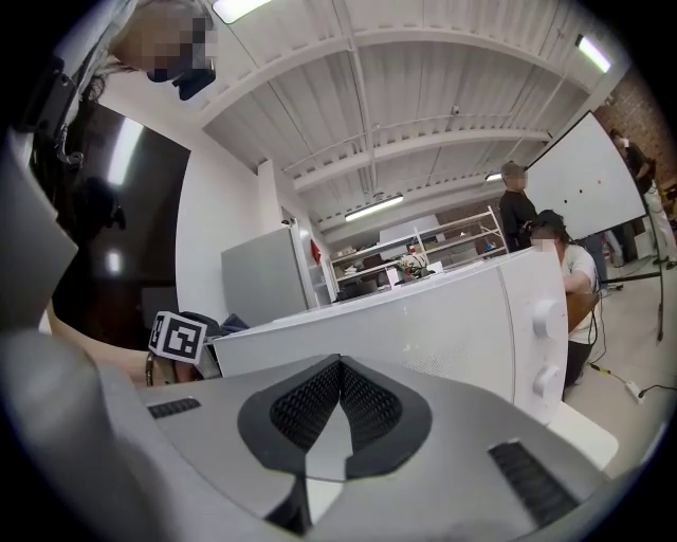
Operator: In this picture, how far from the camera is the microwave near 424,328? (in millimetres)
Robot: 126mm
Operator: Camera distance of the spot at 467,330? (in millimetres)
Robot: 116mm
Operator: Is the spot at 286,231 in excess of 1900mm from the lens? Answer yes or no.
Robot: No
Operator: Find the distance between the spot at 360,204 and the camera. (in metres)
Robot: 3.465m
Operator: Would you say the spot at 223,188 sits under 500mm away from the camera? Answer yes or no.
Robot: No
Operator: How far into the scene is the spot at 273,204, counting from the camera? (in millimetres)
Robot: 1564mm
